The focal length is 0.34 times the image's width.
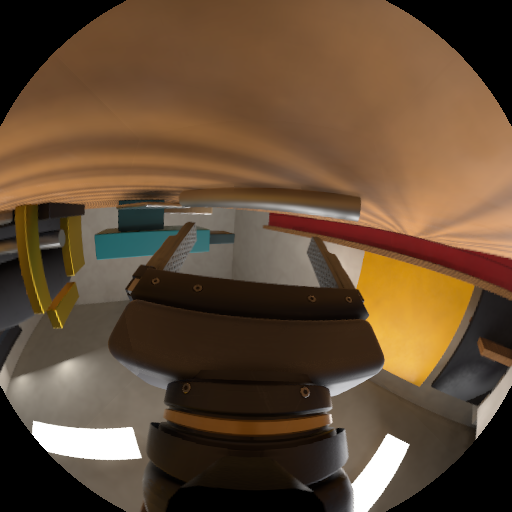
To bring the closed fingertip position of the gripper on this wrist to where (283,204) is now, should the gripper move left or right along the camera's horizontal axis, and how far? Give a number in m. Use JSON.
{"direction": "right", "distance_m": 0.019}

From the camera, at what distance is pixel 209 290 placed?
7.0cm

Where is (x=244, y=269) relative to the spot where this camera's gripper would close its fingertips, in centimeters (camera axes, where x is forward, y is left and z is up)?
(496.0, 34.0, -41.9)

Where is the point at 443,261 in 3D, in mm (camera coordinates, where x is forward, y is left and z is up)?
(860, -1630, -48)

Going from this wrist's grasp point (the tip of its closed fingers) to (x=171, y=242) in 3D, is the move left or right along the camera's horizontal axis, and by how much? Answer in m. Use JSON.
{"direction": "left", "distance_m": 0.061}

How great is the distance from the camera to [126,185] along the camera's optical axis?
93 millimetres

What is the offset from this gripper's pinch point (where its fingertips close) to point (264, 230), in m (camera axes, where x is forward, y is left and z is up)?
(4.064, -0.212, 0.611)

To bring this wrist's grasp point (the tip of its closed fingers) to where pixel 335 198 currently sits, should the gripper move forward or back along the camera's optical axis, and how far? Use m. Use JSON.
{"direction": "back", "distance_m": 0.073}

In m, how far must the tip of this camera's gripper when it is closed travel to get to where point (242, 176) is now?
0.084

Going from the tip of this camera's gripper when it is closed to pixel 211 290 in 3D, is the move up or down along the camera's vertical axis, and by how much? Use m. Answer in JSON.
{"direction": "down", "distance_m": 0.032}

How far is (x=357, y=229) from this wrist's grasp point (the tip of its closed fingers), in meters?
1.813

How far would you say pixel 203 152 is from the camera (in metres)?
0.047

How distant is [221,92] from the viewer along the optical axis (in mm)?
18

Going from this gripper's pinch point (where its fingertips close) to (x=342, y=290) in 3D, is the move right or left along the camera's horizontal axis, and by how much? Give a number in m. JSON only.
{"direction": "right", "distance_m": 0.047}

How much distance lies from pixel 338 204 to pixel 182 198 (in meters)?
0.121

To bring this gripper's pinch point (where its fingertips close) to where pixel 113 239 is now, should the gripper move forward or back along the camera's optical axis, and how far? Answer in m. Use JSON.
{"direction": "forward", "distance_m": 0.035}

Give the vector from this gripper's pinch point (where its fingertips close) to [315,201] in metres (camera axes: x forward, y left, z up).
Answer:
(-0.069, -0.037, 0.015)

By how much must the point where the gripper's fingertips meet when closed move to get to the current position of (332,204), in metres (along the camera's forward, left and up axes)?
(-0.072, -0.047, 0.012)
